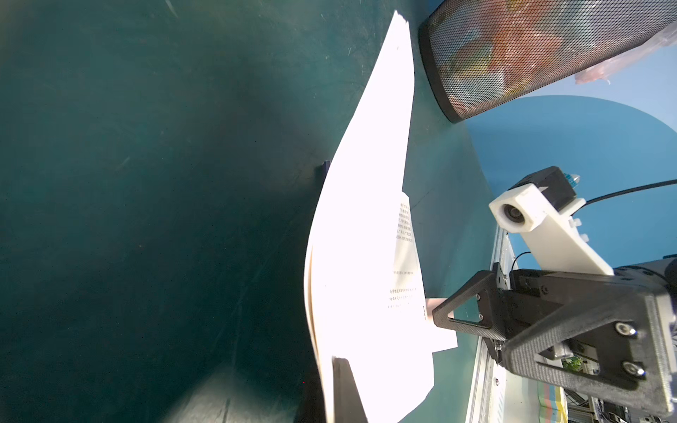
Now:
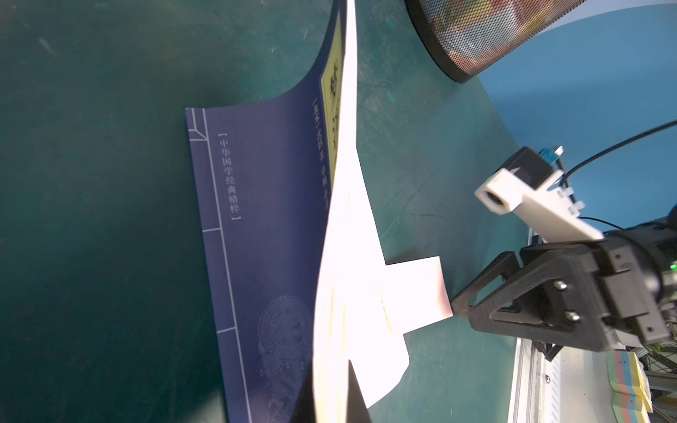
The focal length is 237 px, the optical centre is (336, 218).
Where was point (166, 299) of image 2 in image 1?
[236, 241]
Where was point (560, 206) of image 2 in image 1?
moved
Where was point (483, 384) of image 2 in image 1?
[452, 376]
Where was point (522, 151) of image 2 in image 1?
moved
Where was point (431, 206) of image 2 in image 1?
[425, 217]
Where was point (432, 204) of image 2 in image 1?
[426, 216]
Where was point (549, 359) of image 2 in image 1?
[498, 367]
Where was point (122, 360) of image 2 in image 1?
[200, 285]
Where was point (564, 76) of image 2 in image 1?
[529, 135]
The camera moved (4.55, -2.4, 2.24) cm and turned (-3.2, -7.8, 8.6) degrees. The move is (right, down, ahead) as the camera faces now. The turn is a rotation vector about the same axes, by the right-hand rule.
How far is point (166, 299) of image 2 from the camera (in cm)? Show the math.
Match in image 1: (236, 241)
Lens distortion: small
Corrected for the turn = (236, 241) rotated by (3.2, 7.8, -8.6) degrees = (276, 239)
Shift in x = 276 - 166 = 110 px
Pixels from centre = 276 - 336 = -60 px
Depth = (focal length * move right - pixels from centre * move ahead) / shift = (237 * 4.55 - (-60) * 2.24) / 110 = (1078.35 - (-134.4)) / 110 = 1212.75 / 110 = 11.0 cm
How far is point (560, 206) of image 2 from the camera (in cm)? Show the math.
Match in image 1: it moved, so can't triangulate
Estimated depth ~ 19.1 cm
